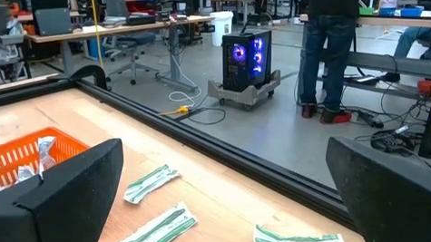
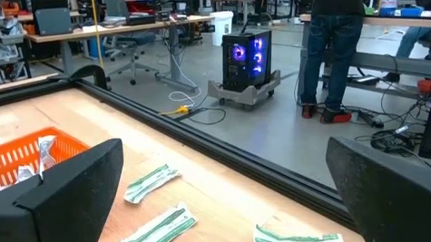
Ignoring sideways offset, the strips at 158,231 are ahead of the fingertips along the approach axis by 14 cm.
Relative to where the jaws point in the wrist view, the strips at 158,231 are 18 cm down.
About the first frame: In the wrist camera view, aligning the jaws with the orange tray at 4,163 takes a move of 25 cm to the left and 15 cm down.
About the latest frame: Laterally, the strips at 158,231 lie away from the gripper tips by 5 cm to the left.
